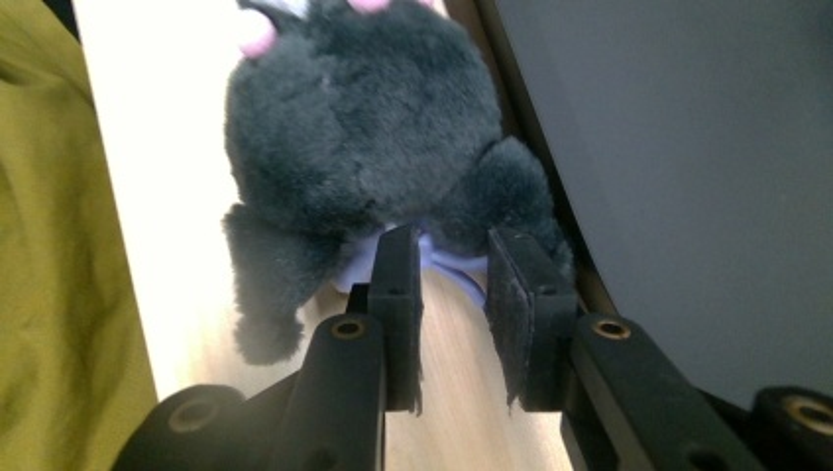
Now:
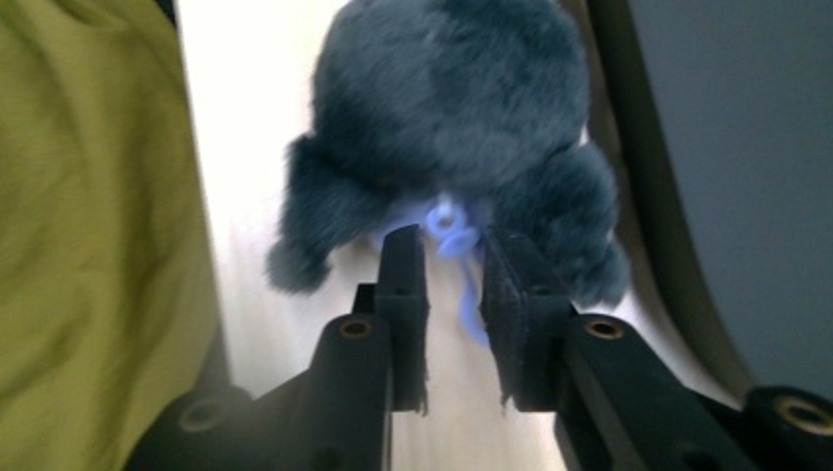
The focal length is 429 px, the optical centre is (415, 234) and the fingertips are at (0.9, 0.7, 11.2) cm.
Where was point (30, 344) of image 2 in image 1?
out of view
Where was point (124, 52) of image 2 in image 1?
[56, 106]
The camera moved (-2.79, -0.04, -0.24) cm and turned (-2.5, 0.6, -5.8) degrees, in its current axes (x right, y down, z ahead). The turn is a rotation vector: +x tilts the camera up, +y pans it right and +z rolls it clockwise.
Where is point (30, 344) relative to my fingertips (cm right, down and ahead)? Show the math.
Match in image 1: out of view, so can't triangulate
Depth ~ 18.5 cm
Right of the camera ~ -16.8 cm
Down from the camera ~ 4.8 cm
Offset = (right, down, depth) - fingertips = (-16.8, 4.8, 18.5) - (0.9, 0.7, 11.2) = (-17.7, 4.1, 7.3) cm
Would closing now pinch that exact spot? no
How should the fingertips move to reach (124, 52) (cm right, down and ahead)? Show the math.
Match in image 1: (56, 106)
Lens distortion: small
Corrected for the turn = (56, 106) rotated by (2.5, -0.6, 5.8) degrees = (59, 47)
Shift in x = 59 - 124 = -65 px
Pixels from centre = 59 - 415 = -356 px
Depth = (focal length * move right - pixels from centre * move ahead) / shift = (429 * (-2.79) - (-356) * (-0.24)) / (-65) = (-1196.91 - 85.44) / (-65) = -1282.35 / (-65) = 19.7 cm
Right of the camera ~ -13.5 cm
Down from the camera ~ -8.6 cm
Offset = (right, down, depth) - fingertips = (-13.5, -8.6, 19.7) - (0.9, 0.7, 11.2) = (-14.4, -9.3, 8.5) cm
Would closing now pinch that exact spot? no
